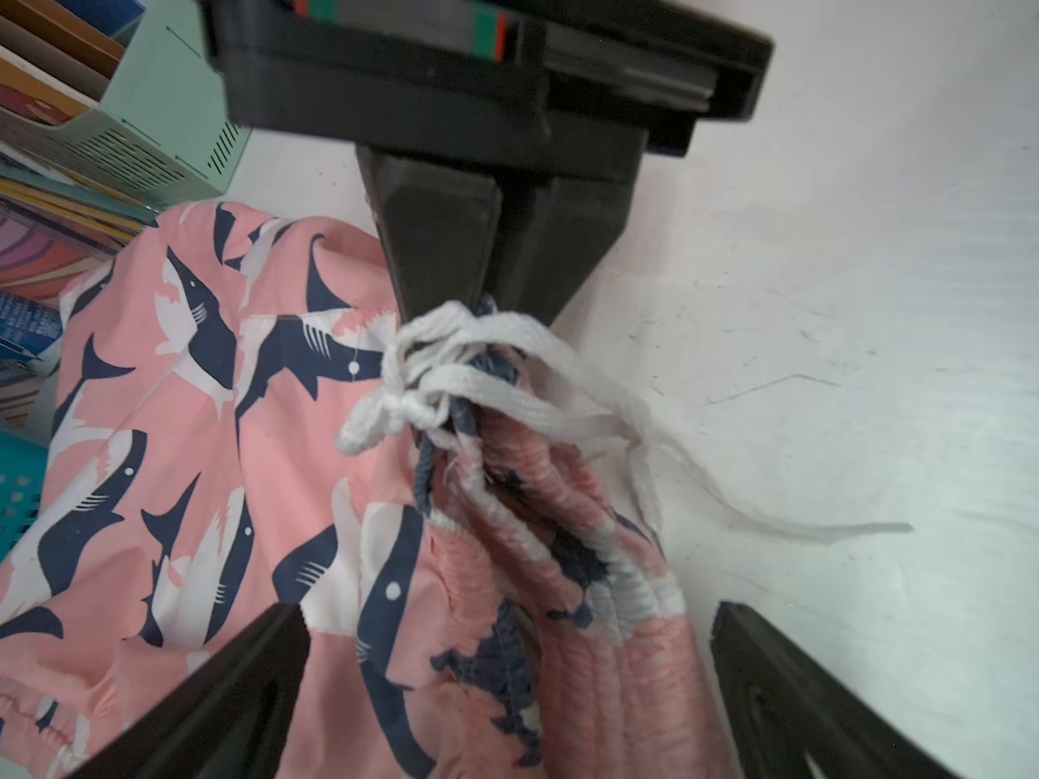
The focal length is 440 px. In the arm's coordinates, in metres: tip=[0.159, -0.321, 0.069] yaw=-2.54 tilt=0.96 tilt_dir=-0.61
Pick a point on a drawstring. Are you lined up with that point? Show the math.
Drawstring: pixel (454, 363)
Spot straight below the gripper: (587, 613)
Error right in the image ~ 0.004 m
Error up in the image ~ 0.047 m
Image right, in the arm's axes = (cos(yaw), sin(yaw)) = (cos(-2.54), sin(-2.54)) = (-0.824, -0.566)
Image up, in the arm's axes = (-sin(yaw), cos(yaw)) = (0.566, -0.824)
Move = error right * image right + error up * image up = 0.004 * (-0.824, -0.566) + 0.047 * (0.566, -0.824) = (0.023, -0.041) m
Goal = tip + move = (0.159, -0.321) + (0.023, -0.041) = (0.182, -0.362) m
Distance to move = sqrt(0.023**2 + (-0.041)**2) = 0.047 m
Lined up (within 0.02 m)? 0.047 >= 0.02, so no
